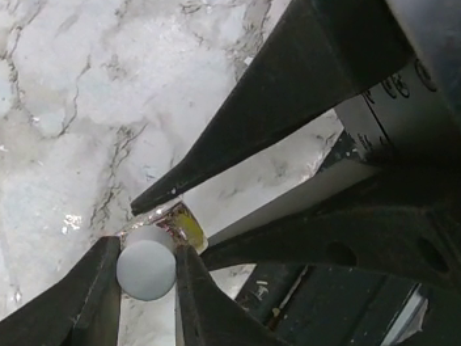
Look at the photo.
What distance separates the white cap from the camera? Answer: 0.130 m.
